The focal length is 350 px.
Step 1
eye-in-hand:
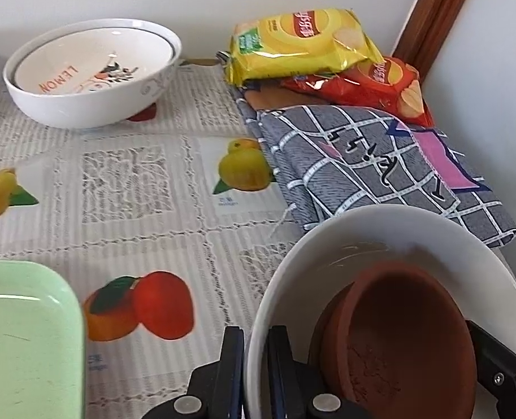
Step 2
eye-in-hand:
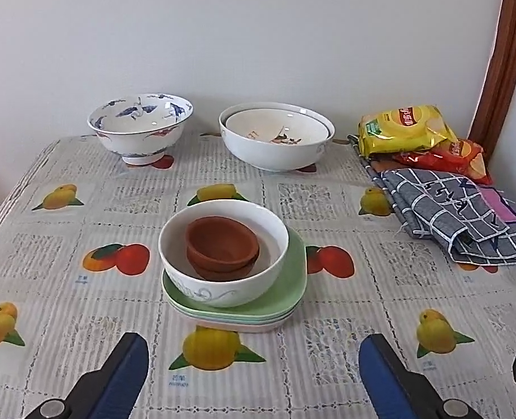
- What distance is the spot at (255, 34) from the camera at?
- about 597 mm
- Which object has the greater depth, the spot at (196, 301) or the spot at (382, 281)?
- the spot at (382, 281)
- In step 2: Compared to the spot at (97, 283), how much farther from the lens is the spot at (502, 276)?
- about 61 mm
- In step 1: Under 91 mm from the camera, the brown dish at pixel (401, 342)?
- no
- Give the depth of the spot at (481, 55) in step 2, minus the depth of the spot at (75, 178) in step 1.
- 352 mm
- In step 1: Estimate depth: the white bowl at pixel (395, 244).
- about 131 mm
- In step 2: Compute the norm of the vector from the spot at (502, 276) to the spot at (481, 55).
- about 534 mm
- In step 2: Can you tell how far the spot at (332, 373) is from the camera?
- about 291 mm
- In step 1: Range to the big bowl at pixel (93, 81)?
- about 363 mm
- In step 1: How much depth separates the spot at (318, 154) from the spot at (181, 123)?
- about 71 mm
